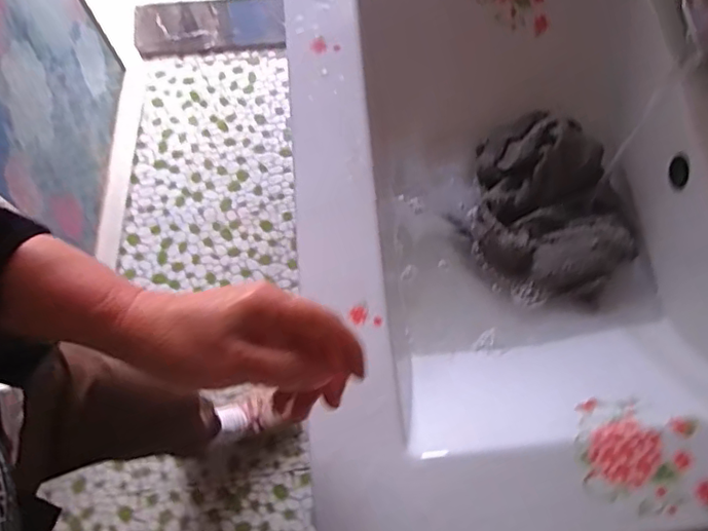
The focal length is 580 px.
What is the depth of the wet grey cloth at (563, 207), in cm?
57.0
